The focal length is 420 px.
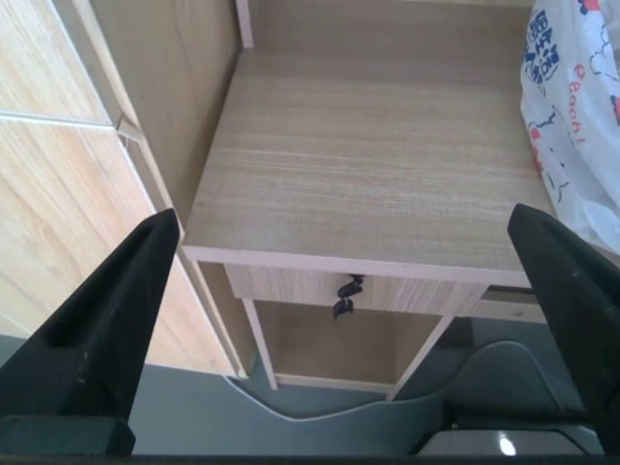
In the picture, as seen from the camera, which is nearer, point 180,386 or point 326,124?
point 326,124

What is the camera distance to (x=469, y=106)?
515mm

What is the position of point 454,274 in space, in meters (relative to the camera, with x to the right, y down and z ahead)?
(0.130, 0.039, 0.394)

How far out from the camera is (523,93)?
0.493 m

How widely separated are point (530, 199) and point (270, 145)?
0.273 metres

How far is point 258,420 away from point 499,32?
2.811 feet

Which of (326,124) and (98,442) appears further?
(326,124)

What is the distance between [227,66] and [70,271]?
34.1 centimetres

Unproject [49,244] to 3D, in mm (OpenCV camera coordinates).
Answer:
(-315, 15, 511)

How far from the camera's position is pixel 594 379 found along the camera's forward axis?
92 mm

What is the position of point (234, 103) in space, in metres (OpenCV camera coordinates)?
(-0.090, -0.151, 0.508)

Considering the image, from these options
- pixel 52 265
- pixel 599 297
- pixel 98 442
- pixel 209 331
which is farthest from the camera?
pixel 209 331

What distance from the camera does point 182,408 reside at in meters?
0.951

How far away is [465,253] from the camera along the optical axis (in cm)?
39.6

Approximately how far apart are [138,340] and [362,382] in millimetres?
852

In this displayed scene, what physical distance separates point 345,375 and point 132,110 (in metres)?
0.711

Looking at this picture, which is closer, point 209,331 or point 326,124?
point 326,124

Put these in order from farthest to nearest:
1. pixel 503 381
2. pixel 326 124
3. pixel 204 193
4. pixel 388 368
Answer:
1. pixel 503 381
2. pixel 388 368
3. pixel 326 124
4. pixel 204 193

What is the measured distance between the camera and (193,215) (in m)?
0.418

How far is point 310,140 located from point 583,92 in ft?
0.847

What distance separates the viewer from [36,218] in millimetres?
466

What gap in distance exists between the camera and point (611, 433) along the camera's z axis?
0.088 metres

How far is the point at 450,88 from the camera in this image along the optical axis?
1.748 feet
